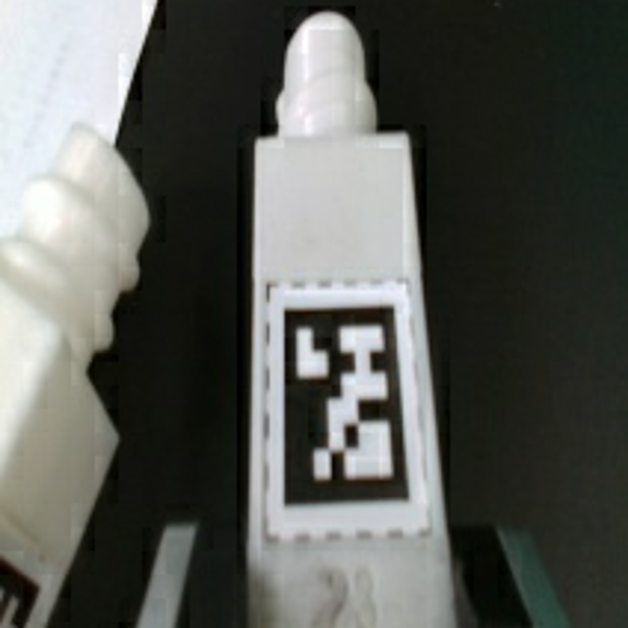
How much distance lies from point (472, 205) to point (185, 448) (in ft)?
0.269

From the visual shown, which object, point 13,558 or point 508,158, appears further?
point 508,158

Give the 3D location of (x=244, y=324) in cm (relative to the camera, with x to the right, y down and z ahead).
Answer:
(-1.7, 0.1, 11.4)

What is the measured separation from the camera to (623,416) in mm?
111

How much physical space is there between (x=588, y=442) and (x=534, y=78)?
0.065 meters

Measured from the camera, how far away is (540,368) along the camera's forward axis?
0.113 meters

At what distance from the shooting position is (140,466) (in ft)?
0.337

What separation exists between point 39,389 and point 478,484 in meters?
0.087

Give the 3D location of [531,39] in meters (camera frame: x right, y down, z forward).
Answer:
(0.067, -0.048, 0.145)

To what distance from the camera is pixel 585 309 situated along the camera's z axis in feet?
0.389

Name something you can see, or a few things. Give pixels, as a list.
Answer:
- white leg (348,309)

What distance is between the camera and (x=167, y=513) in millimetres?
100

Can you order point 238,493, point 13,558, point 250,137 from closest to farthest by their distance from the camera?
point 13,558 → point 238,493 → point 250,137

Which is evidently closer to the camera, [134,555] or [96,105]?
[134,555]

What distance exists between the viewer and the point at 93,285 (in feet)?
0.300

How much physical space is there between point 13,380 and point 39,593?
0.090 feet

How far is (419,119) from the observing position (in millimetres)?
134

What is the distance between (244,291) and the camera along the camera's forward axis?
0.381 feet
